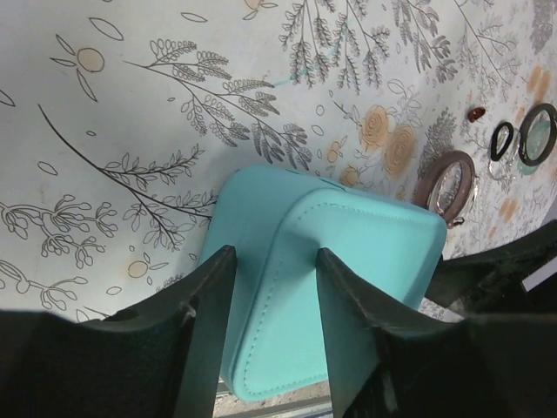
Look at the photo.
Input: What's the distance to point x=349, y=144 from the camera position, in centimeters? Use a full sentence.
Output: Point x=349, y=144 appears at a camera distance of 22.0 cm.
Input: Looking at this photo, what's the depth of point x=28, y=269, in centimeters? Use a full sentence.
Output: Point x=28, y=269 sits 12.9 cm from the camera.
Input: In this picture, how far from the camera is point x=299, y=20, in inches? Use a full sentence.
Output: Along the camera's viewing axis, point x=299, y=20 is 6.4 in out.
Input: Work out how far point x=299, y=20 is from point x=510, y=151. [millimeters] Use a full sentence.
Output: Between point x=299, y=20 and point x=510, y=151, the distance is 371 mm.
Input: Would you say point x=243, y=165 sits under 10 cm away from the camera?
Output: Nope
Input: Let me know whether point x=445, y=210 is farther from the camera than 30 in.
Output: Nope
